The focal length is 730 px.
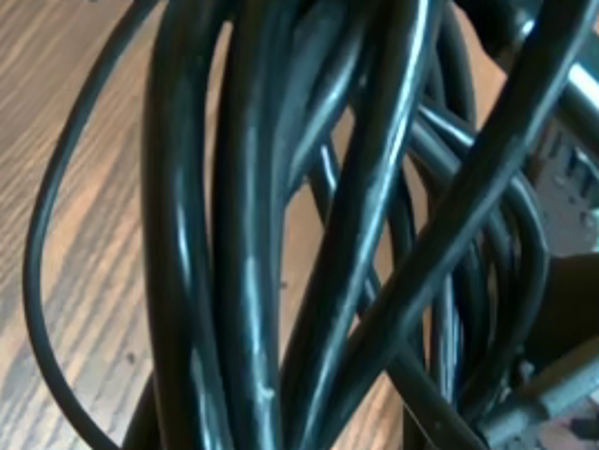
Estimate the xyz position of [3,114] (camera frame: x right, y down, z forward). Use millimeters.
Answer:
(-107, -40, 262)

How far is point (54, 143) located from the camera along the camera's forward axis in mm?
272

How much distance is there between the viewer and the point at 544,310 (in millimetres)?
359

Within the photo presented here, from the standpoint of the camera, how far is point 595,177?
46.9 cm

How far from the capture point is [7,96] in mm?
264

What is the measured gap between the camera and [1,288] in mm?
250

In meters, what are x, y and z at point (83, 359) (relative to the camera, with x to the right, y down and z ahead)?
(-0.080, 0.050, 0.264)

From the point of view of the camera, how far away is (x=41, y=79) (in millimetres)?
273

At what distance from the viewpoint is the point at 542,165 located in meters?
0.445

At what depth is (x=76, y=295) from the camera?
267 mm

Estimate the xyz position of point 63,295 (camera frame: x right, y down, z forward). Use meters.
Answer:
(-0.087, 0.026, 0.264)

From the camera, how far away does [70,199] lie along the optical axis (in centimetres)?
27.2
